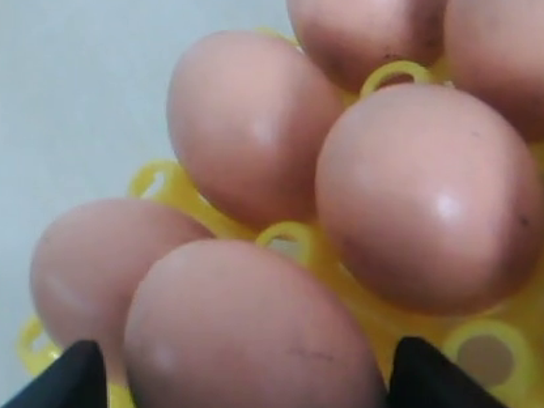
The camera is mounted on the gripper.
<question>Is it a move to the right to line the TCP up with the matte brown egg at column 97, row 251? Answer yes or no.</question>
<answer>No.</answer>
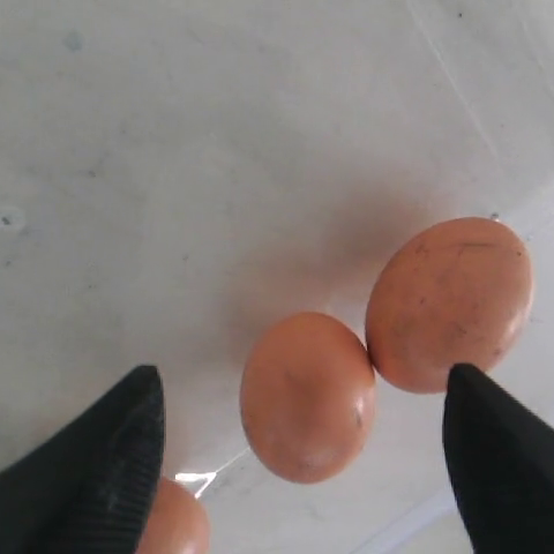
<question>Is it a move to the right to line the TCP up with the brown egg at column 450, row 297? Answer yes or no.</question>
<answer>Yes.</answer>
